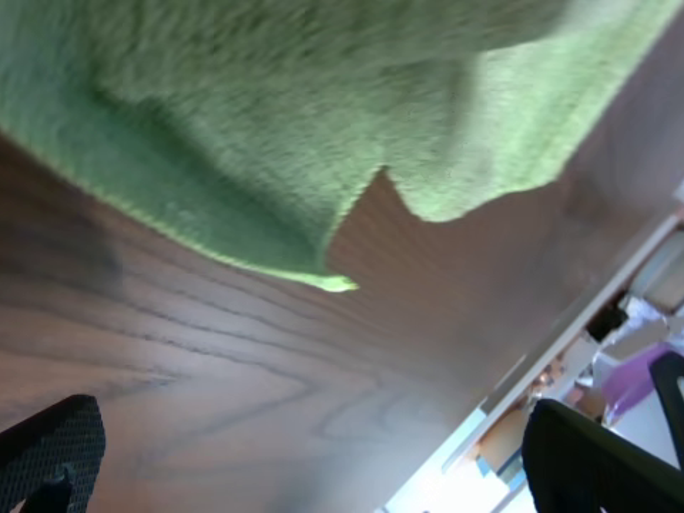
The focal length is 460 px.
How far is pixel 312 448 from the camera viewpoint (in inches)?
12.92

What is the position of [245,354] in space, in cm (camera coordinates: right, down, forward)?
(-3.9, 3.9, 18.2)

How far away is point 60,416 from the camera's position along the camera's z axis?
7.8cm

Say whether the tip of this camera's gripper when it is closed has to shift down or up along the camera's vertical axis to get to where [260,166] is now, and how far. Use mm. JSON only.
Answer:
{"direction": "up", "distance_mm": 58}

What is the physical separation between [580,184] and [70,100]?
0.354m

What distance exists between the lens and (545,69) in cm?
19.4

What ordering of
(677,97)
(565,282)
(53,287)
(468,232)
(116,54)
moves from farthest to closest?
(565,282), (677,97), (468,232), (53,287), (116,54)

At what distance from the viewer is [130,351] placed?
0.446ft

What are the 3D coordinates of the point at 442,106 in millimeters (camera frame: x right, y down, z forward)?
(33, -50, 157)

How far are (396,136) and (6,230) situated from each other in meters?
0.112

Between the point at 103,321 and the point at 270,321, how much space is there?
6.9 cm

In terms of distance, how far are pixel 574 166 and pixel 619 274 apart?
0.830m

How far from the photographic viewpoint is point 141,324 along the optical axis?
132mm

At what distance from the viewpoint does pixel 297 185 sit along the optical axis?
136mm

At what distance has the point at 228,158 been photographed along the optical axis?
0.371ft

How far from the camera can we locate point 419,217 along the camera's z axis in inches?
8.26

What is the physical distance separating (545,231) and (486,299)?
7.0cm

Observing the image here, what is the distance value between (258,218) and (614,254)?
762 millimetres

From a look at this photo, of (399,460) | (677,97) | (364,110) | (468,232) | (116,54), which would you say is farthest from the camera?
(399,460)

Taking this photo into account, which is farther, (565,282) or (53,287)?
(565,282)

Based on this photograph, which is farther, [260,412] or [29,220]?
[260,412]

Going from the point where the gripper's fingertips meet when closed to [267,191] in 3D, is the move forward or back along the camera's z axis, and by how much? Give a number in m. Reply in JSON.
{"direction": "forward", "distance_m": 0.034}

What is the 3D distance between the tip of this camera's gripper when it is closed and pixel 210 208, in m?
0.055

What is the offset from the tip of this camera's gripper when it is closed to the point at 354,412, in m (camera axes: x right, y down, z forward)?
(0.016, 0.080, 0.244)

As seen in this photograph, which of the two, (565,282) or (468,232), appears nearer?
(468,232)

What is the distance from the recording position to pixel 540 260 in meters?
0.426

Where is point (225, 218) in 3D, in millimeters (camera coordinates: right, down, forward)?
(-30, -10, 118)
